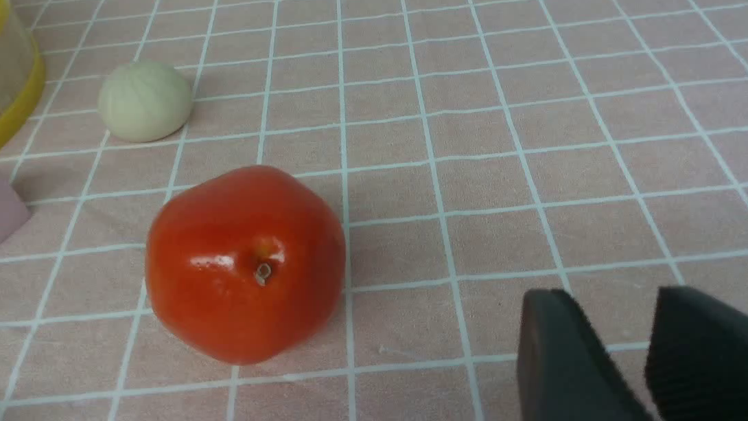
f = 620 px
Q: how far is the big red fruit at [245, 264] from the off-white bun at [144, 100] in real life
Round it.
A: approx. 0.18 m
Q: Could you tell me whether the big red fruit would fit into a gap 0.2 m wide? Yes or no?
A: yes
